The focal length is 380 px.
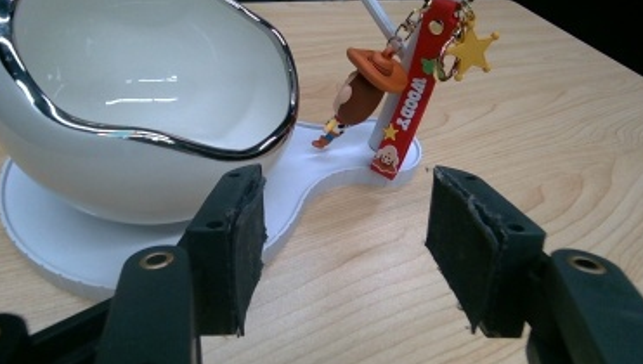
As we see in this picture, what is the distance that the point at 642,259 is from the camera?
26.3 cm

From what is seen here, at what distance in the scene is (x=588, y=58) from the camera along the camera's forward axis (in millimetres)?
496

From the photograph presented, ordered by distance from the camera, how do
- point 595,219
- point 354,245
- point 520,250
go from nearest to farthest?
point 520,250 → point 354,245 → point 595,219

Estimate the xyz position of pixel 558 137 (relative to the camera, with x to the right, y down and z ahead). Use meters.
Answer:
(0.218, -0.041, 0.348)

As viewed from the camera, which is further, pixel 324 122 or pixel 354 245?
pixel 324 122

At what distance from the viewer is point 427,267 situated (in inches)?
8.85

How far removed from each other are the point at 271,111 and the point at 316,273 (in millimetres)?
94

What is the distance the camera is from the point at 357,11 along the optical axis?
0.461 m

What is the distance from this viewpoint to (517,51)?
46.7 cm

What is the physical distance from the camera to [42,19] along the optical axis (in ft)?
0.528

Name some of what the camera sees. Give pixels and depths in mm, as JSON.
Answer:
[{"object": "red strap keychain", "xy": [413, 96], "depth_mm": 222}, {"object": "white post", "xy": [378, 18], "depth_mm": 214}, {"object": "white bowl", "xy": [118, 96], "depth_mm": 206}]

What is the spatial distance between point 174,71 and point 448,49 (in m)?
0.153

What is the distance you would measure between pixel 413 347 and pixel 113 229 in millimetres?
162

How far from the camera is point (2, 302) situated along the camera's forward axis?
167 millimetres

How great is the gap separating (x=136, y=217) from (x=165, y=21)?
0.115 m

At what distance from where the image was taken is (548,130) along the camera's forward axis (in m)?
0.353

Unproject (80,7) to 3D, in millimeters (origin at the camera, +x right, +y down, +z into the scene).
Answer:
(-117, -85, 177)

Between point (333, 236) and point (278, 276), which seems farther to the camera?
point (333, 236)
